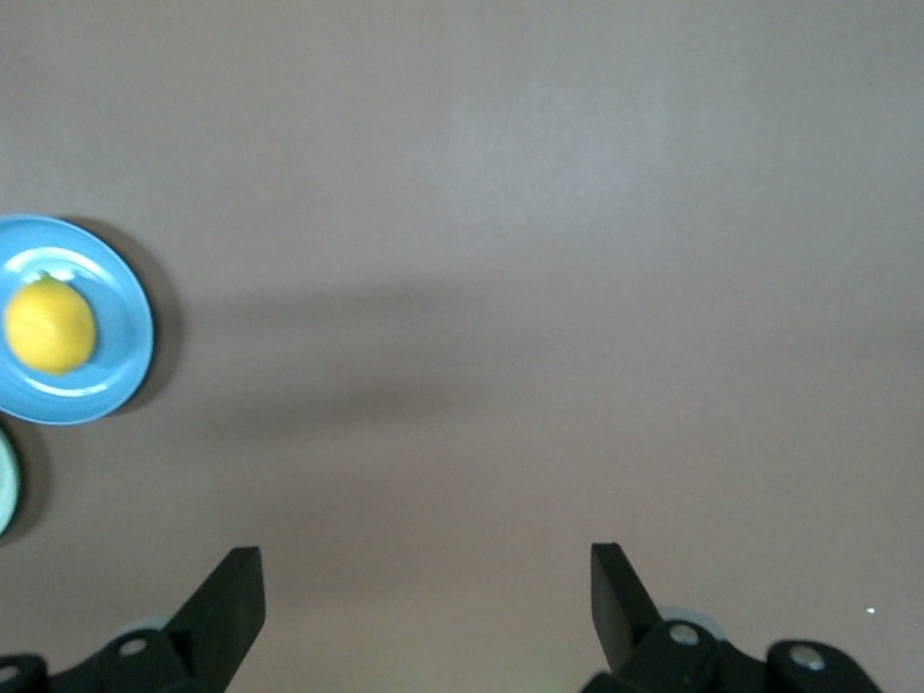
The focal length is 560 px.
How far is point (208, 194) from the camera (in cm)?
51.2
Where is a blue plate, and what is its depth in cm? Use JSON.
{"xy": [123, 370], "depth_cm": 53.5}
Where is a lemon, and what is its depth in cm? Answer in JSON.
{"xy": [52, 325], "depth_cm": 47.8}
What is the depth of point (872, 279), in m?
0.536
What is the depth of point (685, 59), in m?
0.491
